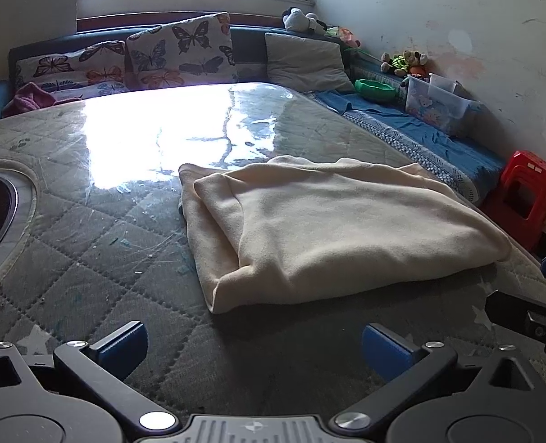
Tell which is farther away: the spot at <69, 26> or the spot at <405, 88>.

spot at <405, 88>

Tell me the distance from the camera to the spot at <360, 61>. Answer in cm. Number only.

228

In the actual world, the spot at <439, 186> is how far from the spot at <405, 88>? Answer in cm. Number only.

193

